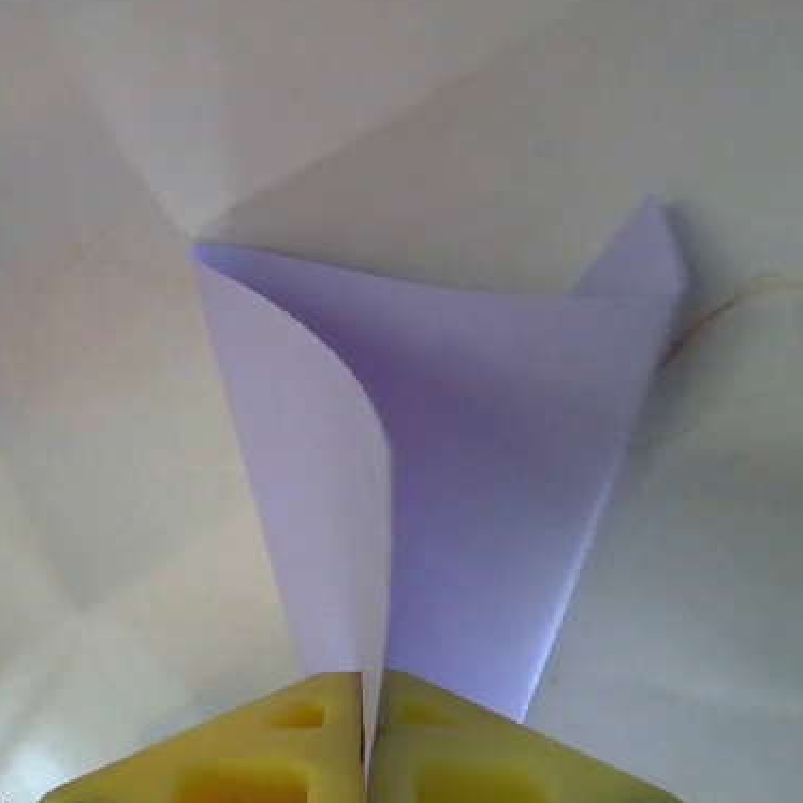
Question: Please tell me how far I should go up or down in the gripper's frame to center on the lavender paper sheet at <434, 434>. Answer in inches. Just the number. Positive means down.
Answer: -0.8

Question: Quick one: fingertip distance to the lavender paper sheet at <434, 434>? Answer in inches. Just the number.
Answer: 1.4

